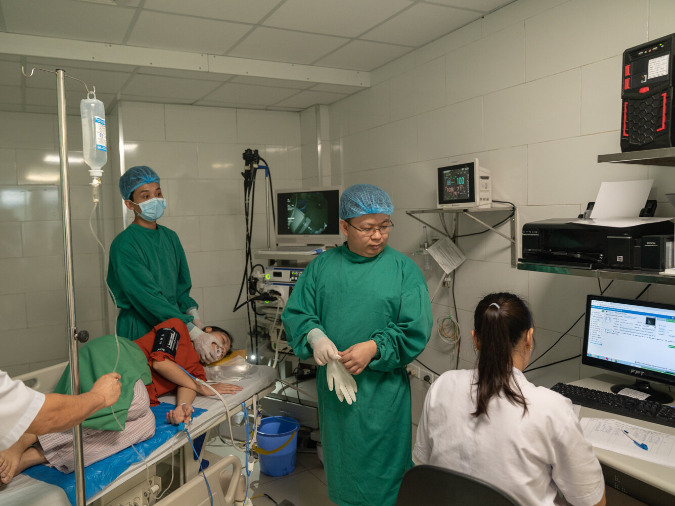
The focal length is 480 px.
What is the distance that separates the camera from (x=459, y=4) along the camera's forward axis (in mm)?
2419

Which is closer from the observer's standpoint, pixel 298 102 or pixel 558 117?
pixel 558 117

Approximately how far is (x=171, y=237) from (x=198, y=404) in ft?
3.31

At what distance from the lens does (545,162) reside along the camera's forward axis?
7.61ft

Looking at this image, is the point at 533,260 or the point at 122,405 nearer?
the point at 122,405

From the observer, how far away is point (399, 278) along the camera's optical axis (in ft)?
6.50

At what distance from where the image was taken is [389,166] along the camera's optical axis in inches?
133

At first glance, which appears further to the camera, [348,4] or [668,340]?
[348,4]

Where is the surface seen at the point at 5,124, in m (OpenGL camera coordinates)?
(-2.54, 0.98, -3.59)

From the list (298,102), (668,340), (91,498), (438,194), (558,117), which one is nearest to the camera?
(91,498)

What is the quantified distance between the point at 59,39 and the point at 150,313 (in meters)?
1.61

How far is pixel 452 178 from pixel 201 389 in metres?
1.64

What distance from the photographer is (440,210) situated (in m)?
2.62

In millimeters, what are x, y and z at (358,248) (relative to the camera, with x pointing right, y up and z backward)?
(87, 17, -1995)

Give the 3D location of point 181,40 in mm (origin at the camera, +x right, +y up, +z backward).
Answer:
(-901, 1228, -2739)

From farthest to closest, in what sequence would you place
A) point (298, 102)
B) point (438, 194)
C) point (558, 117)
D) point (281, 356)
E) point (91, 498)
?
point (298, 102)
point (281, 356)
point (438, 194)
point (558, 117)
point (91, 498)

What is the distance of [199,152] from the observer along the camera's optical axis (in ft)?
12.8

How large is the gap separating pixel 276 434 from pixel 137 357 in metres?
1.12

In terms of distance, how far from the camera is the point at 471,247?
109 inches

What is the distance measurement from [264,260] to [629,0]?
111 inches

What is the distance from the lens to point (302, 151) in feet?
14.2

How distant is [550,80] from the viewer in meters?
2.27

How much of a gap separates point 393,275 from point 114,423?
3.83 ft
